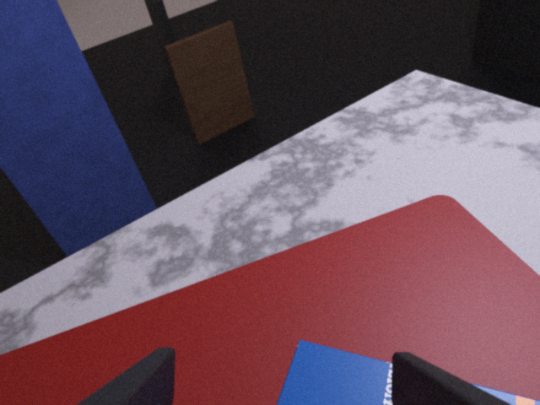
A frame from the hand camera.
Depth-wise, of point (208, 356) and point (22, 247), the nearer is point (208, 356).
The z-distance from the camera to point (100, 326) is 0.33 meters.
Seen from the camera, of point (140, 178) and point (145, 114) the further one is point (145, 114).
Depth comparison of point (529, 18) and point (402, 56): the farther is point (402, 56).
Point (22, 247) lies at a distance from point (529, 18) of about 2.72 meters.
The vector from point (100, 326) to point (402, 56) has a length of 2.78 meters.
